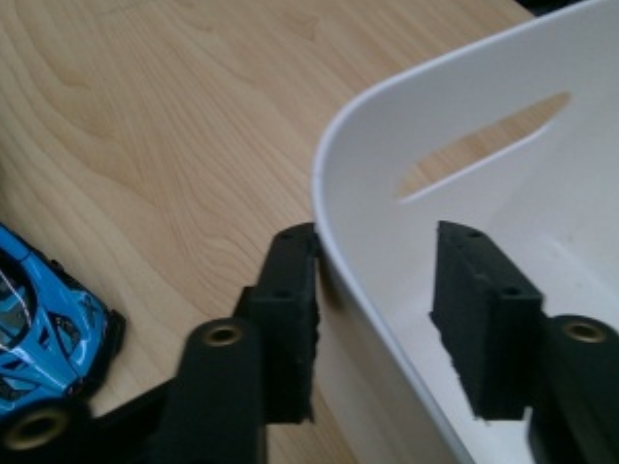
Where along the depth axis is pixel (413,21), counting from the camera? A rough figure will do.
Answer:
around 0.35 meters
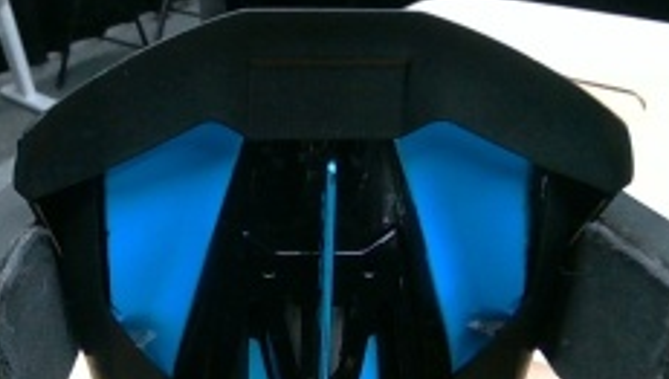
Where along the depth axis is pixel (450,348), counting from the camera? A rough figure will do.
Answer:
around 0.09 meters
